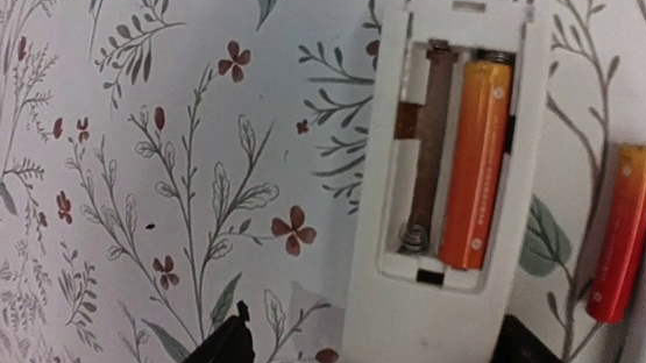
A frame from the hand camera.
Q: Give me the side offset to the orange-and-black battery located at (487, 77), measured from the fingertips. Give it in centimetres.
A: right: 2.3 cm
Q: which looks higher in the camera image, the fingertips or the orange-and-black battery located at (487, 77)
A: the orange-and-black battery located at (487, 77)
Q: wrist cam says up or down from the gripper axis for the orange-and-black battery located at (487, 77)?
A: up
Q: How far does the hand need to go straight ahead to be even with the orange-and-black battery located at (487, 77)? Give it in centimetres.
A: 1.3 cm
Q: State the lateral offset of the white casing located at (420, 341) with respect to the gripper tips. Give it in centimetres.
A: right: 1.1 cm
